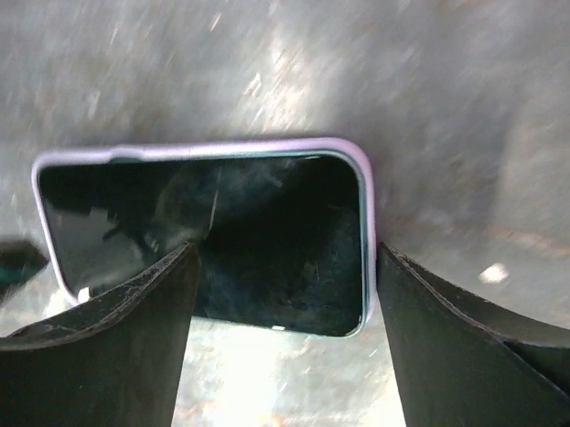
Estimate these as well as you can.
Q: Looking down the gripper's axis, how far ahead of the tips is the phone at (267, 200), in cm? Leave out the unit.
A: 1.7
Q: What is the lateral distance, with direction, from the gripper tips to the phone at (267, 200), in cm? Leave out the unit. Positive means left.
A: 0.7
